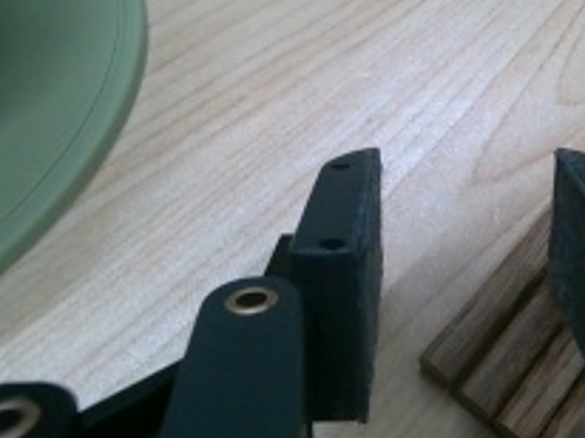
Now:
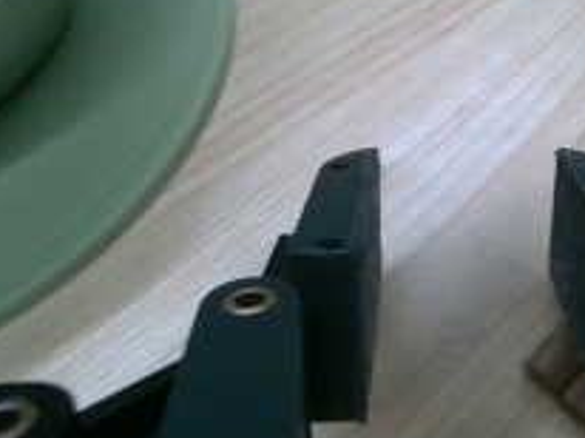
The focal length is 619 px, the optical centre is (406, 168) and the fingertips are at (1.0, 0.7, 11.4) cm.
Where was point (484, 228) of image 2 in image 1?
[391, 235]
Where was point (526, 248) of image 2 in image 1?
[430, 252]
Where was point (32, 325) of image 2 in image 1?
out of view
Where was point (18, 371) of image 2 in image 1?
out of view
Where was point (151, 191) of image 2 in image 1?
[58, 207]
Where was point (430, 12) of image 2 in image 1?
[341, 28]
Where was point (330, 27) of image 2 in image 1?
[243, 42]
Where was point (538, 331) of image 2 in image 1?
[438, 330]
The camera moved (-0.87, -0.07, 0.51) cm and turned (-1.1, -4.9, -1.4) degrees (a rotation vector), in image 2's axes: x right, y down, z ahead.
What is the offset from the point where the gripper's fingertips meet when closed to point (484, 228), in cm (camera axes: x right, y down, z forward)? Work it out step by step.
Same point in image 1: (391, 235)
Lens distortion: small
Without the rotation = (391, 235) rotated by (1.1, 4.9, 1.4) degrees = (442, 223)
Disparity in x = 442 − 484 = -42 px
Pixels from centre = 442 − 406 = 36 px
Depth = (focal length × move right − pixels from centre × move ahead) ÷ disparity = (619 × (-0.87) − 36 × 0.51) ÷ (-42) = (-538.53 − 18.36) ÷ (-42) = -556.89 ÷ (-42) = 13.3 cm
Right of the camera = (x − centre x) × depth ÷ focal length = (484 − 406) × 13.3 ÷ 619 = 1.7 cm
Down from the camera = (y − centre y) × depth ÷ focal length = (228 − 168) × 13.3 ÷ 619 = 1.3 cm
From the fingertips = (right, down, depth) − fingertips = (1.7, 1.3, 13.3) − (1.0, 0.7, 11.4) = (0.7, 0.6, 1.9) cm
Between the fingers? no
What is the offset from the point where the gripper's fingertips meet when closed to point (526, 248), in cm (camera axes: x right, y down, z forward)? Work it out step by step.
Same point in image 1: (430, 252)
Lens distortion: small
Without the rotation = (430, 252) rotated by (1.1, 4.9, 1.4) degrees = (481, 242)
Disparity in x = 481 − 526 = -45 px
Pixels from centre = 481 − 406 = 75 px
Depth = (focal length × move right − pixels from centre × move ahead) ÷ disparity = (619 × (-0.87) − 75 × 0.51) ÷ (-45) = (-538.53 − 38.25) ÷ (-45) = -576.78 ÷ (-45) = 12.8 cm
Right of the camera = (x − centre x) × depth ÷ focal length = (526 − 406) × 12.8 ÷ 619 = 2.5 cm
Down from the camera = (y − centre y) × depth ÷ focal length = (248 − 168) × 12.8 ÷ 619 = 1.7 cm
From the fingertips = (right, down, depth) − fingertips = (2.5, 1.7, 12.8) − (1.0, 0.7, 11.4) = (1.5, 1.0, 1.4) cm
Between the fingers? maybe
